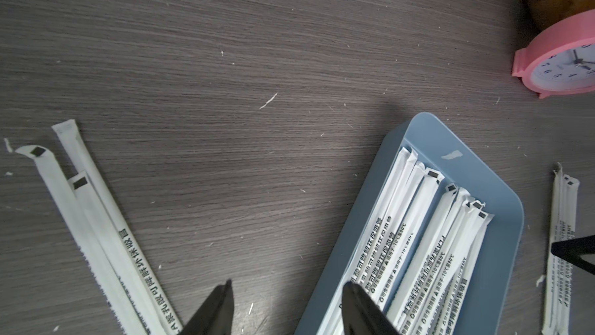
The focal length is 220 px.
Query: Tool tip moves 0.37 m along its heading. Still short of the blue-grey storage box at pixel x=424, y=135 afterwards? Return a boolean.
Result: false
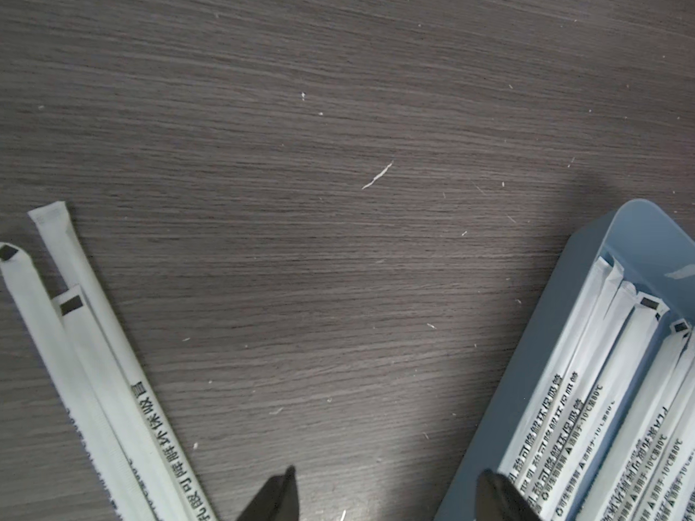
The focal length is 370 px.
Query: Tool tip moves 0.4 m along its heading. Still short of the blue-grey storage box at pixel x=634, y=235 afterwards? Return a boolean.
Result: false
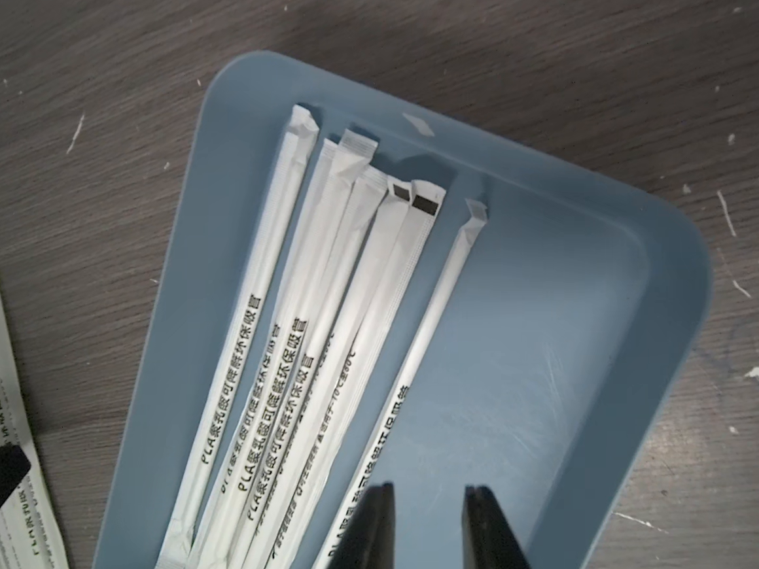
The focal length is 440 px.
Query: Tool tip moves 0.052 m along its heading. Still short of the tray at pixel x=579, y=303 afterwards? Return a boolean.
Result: true
